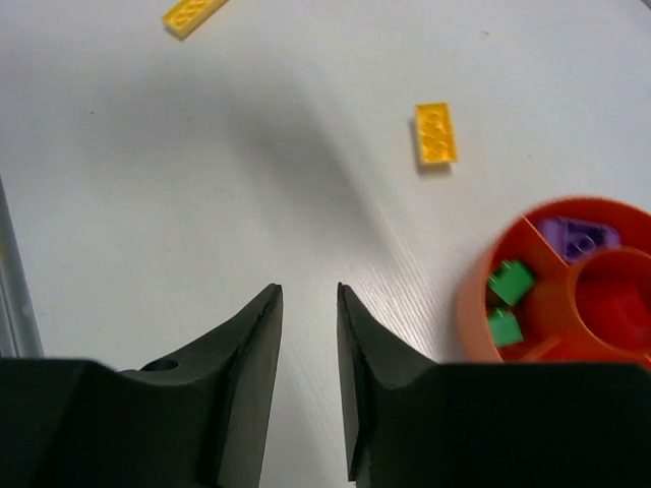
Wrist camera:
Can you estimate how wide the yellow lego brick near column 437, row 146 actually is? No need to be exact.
32 millimeters

